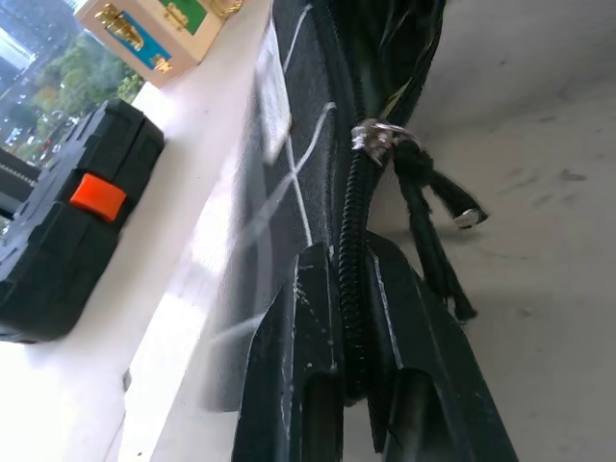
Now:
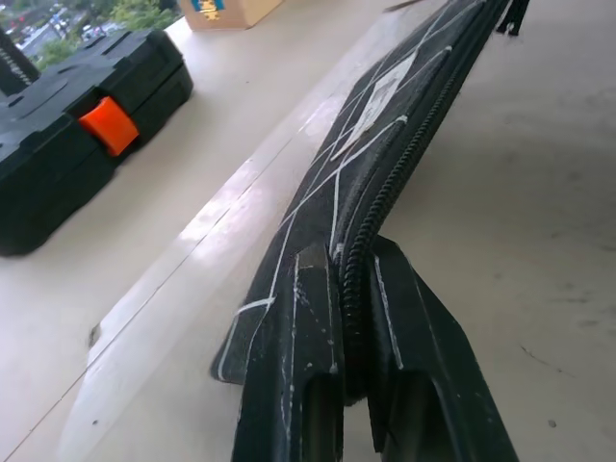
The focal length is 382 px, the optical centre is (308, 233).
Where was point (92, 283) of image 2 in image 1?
[119, 337]
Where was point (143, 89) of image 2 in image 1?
[117, 155]
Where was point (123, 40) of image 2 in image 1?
[90, 121]
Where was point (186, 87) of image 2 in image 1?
[156, 138]
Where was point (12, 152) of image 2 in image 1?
[24, 250]
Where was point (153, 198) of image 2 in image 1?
[151, 245]
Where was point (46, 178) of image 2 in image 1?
[59, 261]
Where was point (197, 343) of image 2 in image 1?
[204, 357]
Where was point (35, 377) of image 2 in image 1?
[90, 433]
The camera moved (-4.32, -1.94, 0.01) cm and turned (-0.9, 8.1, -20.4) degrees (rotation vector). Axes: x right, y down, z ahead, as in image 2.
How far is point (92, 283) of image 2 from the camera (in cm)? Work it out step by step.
Match in image 1: (119, 337)
Lens distortion: small
Corrected for the turn = (119, 337) rotated by (0.9, -8.1, 20.4) degrees = (21, 251)
Shift in x = 21 - 92 = -71 px
Pixels from centre = 21 - 308 = -287 px
Depth = (focal length · move right - pixels from centre · move ahead) / shift = (382 · (-4.32) - (-287) · 0.01) / (-71) = (-1650.24 - (-2.87)) / (-71) = -1647.37 / (-71) = 23.2 cm
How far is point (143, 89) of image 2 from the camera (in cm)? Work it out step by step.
Match in image 1: (117, 155)
Lens distortion: small
Corrected for the turn = (117, 155) rotated by (0.9, -8.1, 20.4) degrees = (89, 65)
Shift in x = 89 - 143 = -54 px
Pixels from centre = 89 - 308 = -219 px
Depth = (focal length · move right - pixels from centre · move ahead) / shift = (382 · (-4.32) - (-219) · 0.01) / (-54) = (-1650.24 - (-2.19)) / (-54) = -1648.05 / (-54) = 30.5 cm
